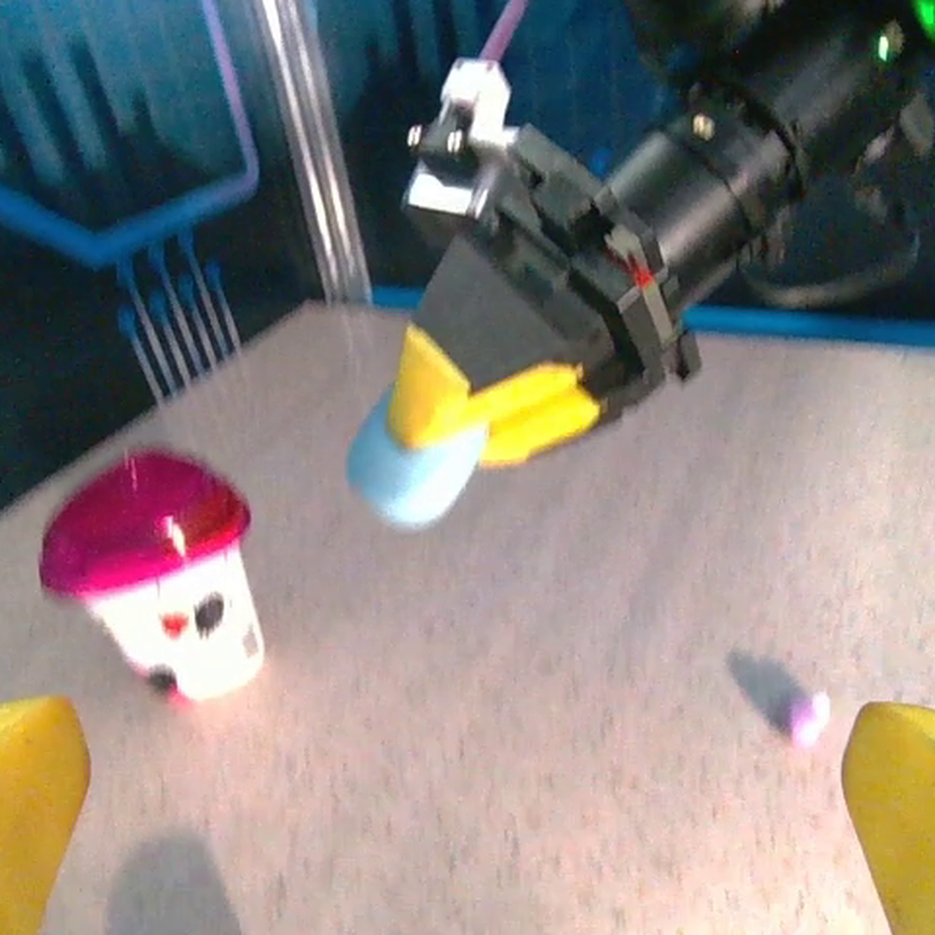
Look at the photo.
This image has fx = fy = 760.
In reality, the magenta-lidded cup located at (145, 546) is 0.125 m wide.
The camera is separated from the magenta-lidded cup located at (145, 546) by 0.342 m.
